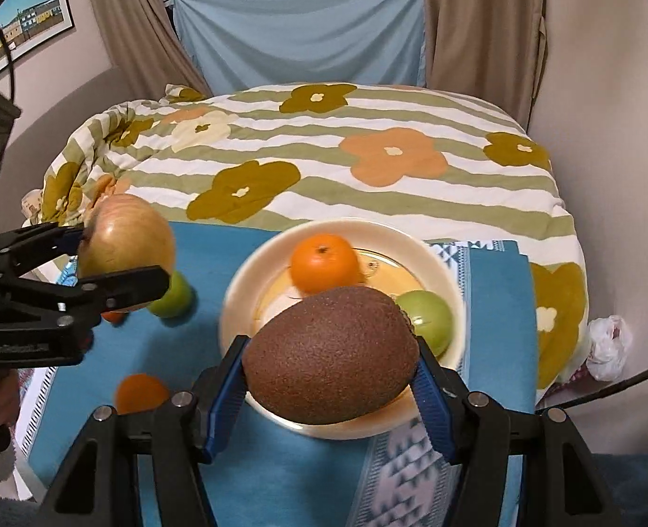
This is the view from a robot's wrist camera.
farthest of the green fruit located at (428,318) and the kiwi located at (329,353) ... the green fruit
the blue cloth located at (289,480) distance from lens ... 17 cm
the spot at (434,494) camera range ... 15 cm
